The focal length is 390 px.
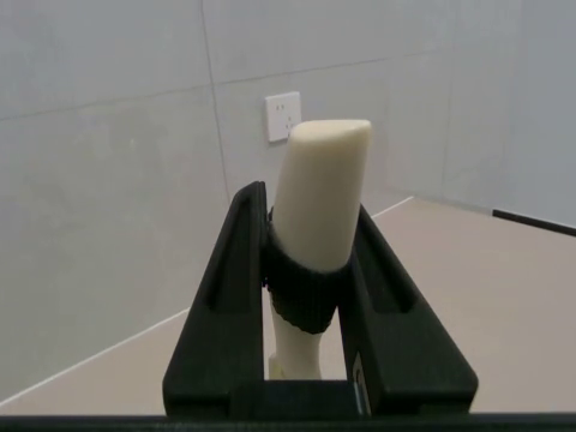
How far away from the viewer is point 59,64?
440 mm

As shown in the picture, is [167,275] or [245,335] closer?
[245,335]

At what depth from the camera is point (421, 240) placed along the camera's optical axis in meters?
0.82

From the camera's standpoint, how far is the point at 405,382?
0.211ft

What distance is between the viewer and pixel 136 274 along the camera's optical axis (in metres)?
0.58

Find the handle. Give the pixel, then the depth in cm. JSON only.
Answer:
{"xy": [323, 210], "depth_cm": 8.6}

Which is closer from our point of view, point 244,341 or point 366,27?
point 244,341

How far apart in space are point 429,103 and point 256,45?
0.52 m

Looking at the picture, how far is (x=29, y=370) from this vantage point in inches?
20.55

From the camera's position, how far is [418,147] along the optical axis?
984 mm

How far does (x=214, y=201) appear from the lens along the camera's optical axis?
0.63 m

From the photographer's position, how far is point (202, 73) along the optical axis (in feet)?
1.83

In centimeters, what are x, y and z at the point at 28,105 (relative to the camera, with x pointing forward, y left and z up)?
(43.1, 29.5, 12.6)

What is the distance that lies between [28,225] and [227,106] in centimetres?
31.7

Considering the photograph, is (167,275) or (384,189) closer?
(167,275)

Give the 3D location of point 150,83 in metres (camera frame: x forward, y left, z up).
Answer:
(0.513, 0.182, 0.175)

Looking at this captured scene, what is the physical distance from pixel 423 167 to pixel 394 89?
0.858 ft

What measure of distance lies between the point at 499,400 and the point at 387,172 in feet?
1.81
